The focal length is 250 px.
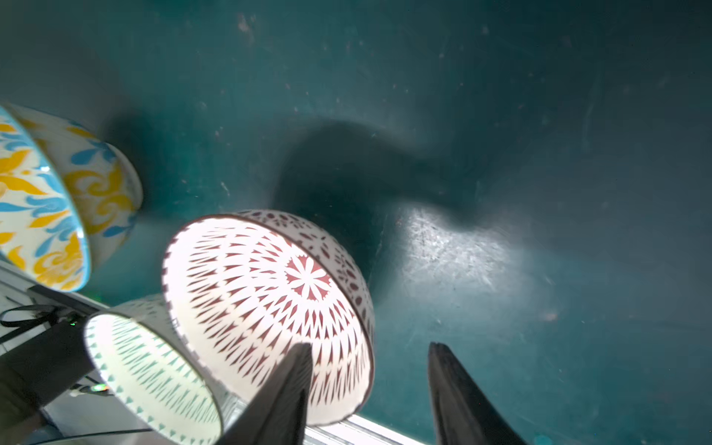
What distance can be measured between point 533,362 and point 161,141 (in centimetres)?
27.7

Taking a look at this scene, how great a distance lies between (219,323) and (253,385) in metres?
0.04

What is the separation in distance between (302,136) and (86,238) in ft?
0.45

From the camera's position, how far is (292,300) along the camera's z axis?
159 millimetres

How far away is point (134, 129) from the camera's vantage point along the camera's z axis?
177 mm

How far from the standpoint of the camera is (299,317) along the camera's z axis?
157 millimetres

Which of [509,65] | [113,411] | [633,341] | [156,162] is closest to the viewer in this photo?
[509,65]

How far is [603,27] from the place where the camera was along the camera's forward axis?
0.09m

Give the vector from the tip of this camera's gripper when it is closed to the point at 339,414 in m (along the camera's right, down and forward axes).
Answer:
(-0.011, 0.039, 0.028)

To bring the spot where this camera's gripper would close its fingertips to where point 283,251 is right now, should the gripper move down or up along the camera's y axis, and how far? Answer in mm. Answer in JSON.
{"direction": "up", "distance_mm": 32}

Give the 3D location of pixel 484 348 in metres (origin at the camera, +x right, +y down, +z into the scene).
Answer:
(0.077, 0.076, 0.156)

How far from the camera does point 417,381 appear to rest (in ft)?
0.60

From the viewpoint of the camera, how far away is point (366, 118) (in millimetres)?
130

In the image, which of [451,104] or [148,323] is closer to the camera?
[451,104]

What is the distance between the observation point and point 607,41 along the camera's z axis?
0.09m

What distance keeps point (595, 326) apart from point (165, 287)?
8.94 inches

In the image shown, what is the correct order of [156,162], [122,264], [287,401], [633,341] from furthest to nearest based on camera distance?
[122,264], [156,162], [633,341], [287,401]

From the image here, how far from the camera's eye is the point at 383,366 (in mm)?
187

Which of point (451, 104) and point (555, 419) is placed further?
point (555, 419)

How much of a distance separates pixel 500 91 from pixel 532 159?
1.28 inches

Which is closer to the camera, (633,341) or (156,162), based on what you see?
(633,341)

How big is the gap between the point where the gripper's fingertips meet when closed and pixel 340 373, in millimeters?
45

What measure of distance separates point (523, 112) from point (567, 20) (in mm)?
32

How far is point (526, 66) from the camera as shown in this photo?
4.09 inches

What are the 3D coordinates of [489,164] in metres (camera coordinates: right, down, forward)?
(0.062, -0.024, 0.120)

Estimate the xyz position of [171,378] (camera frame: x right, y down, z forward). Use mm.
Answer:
(-157, 124, 207)

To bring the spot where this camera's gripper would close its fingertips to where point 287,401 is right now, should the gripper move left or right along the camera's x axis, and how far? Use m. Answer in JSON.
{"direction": "left", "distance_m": 0.023}
